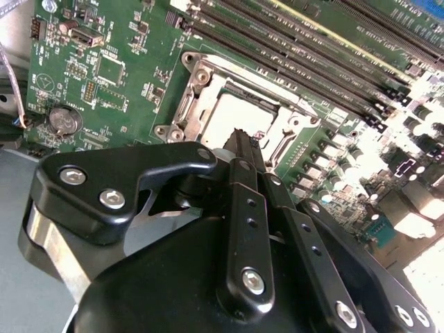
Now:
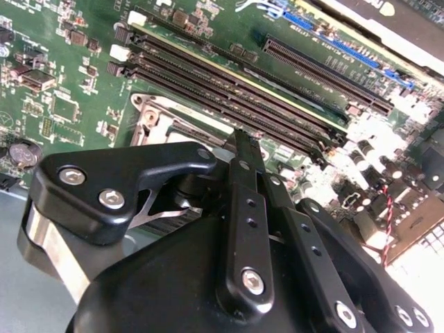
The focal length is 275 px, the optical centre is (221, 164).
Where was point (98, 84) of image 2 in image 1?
[148, 43]
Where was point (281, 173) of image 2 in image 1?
[333, 139]
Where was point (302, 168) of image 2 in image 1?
[354, 134]
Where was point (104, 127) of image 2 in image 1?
[150, 90]
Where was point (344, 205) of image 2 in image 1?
[397, 173]
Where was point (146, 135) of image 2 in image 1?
[196, 98]
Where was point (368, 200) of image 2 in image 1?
[422, 168]
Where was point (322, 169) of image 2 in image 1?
[379, 133]
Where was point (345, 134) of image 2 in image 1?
[405, 95]
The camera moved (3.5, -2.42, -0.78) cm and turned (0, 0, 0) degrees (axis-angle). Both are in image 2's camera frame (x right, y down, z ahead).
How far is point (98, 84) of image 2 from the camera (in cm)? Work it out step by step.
Same point in image 1: (148, 43)
Lens distortion: small
Corrected for the turn = (148, 43) rotated by (0, 0, 0) degrees = (148, 43)
Shift in x = 148 - 98 = 50 px
Pixels from centre = 148 - 221 = -73 px
Depth = (focal length * move right - pixels from centre * move ahead) / shift = (275 * 3.5 - (-73) * (-0.78)) / 50 = (962.5 - 56.94) / 50 = 905.56 / 50 = 18.1 cm
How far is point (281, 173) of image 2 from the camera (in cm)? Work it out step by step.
Same point in image 1: (333, 139)
Lens distortion: small
Corrected for the turn = (333, 139) rotated by (0, 0, 0) degrees = (333, 139)
Shift in x = 333 - 281 = 52 px
Pixels from centre = 333 - 221 = 112 px
Depth = (focal length * move right - pixels from centre * move ahead) / shift = (275 * 3.5 - 112 * (-0.78)) / 52 = (962.5 - (-87.36)) / 52 = 1049.86 / 52 = 20.2 cm
